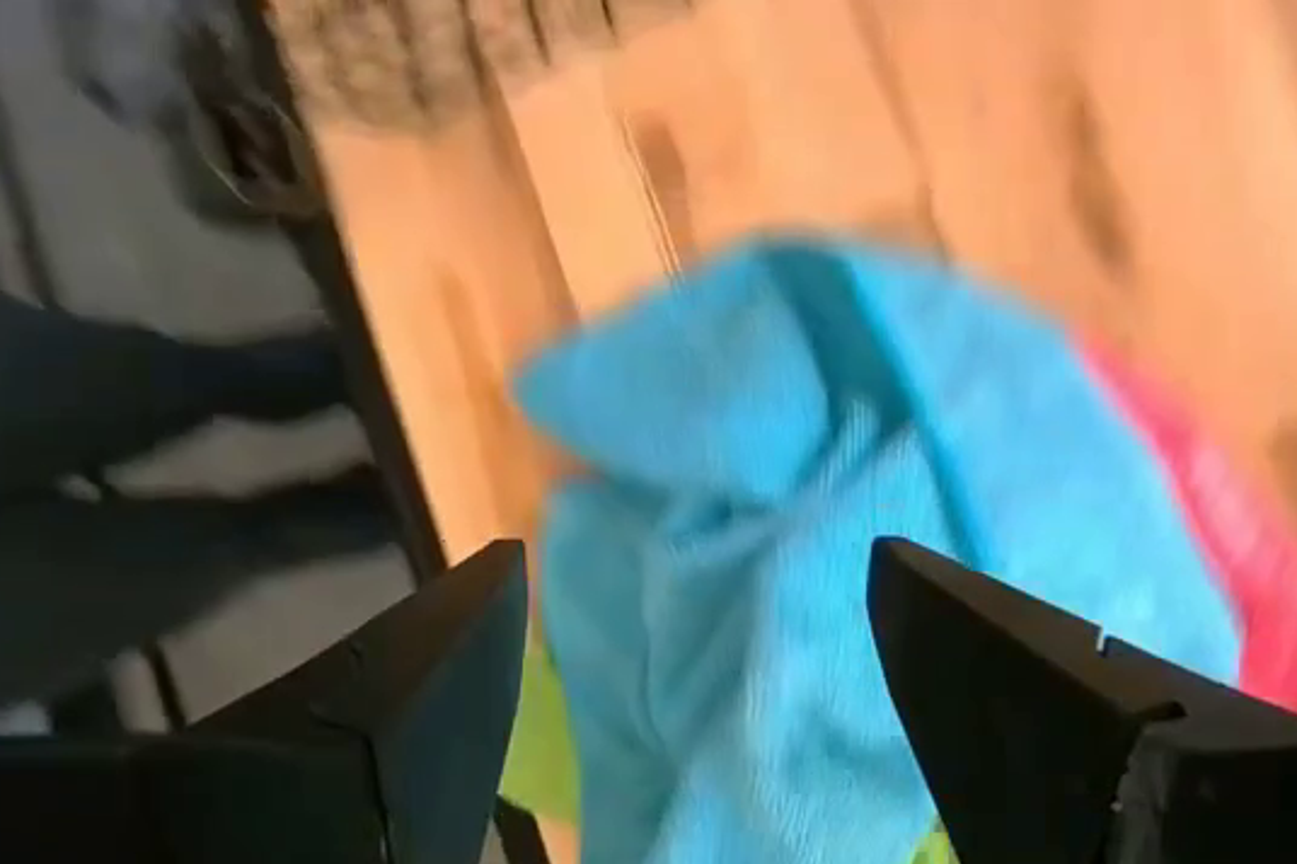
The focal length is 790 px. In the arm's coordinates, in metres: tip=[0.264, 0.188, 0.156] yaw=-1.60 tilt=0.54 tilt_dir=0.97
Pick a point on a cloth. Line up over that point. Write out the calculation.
Cloth: at (826, 400)
Spot straight below the gripper: (857, 478)
Error right in the picture ~ -0.013 m
Error up in the picture ~ 0.020 m
Picture right, in the arm's axes = (cos(yaw), sin(yaw)) = (cos(-1.60), sin(-1.60)) = (-0.029, -1.000)
Picture up, in the arm's axes = (-sin(yaw), cos(yaw)) = (1.000, -0.029)
Move = error right * picture right + error up * picture up = -0.013 * (-0.029, -1.000) + 0.020 * (1.000, -0.029) = (0.020, 0.012) m
Target = tip + move = (0.264, 0.188) + (0.020, 0.012) = (0.284, 0.200) m
Length of the move = sqrt(0.020**2 + 0.012**2) = 0.023 m
Already lined up (within 0.02 m)? 0.023 >= 0.02, so no
